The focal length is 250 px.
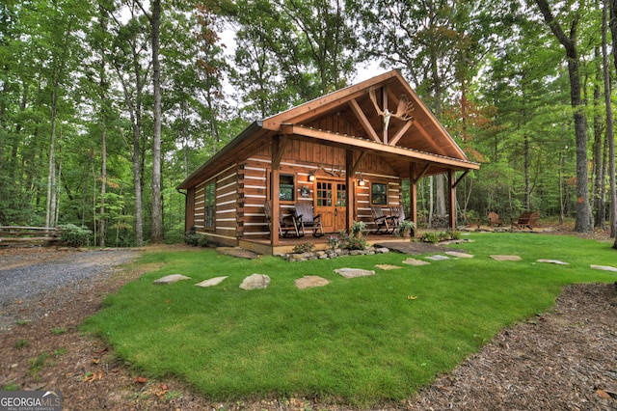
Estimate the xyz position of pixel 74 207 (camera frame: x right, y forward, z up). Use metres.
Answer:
(-12.81, 13.50, -0.13)

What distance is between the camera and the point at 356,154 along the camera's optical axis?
30.6ft

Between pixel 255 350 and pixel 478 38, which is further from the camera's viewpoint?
pixel 478 38

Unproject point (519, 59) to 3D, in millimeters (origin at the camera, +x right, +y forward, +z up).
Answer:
(9887, 11562, 6856)

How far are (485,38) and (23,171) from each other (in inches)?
912

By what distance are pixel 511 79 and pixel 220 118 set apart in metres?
17.4

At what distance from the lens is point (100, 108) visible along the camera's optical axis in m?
10.8

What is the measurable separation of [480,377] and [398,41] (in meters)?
16.5

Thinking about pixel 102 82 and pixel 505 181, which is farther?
pixel 505 181

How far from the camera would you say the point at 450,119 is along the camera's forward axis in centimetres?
1373

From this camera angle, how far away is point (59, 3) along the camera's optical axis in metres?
8.22

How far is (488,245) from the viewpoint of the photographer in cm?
726

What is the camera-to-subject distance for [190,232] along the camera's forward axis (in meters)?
11.8

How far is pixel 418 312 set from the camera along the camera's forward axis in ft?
8.61

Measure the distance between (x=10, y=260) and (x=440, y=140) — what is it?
12.6 meters

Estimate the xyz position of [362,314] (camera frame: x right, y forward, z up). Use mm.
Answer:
(572, 2588, -1139)

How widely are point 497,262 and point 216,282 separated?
521cm

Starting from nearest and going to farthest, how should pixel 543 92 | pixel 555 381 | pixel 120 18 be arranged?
1. pixel 555 381
2. pixel 120 18
3. pixel 543 92

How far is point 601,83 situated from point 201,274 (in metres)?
17.6

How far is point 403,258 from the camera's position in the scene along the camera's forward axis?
18.1 feet

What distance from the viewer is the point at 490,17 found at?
38.3ft

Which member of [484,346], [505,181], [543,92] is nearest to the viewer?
[484,346]
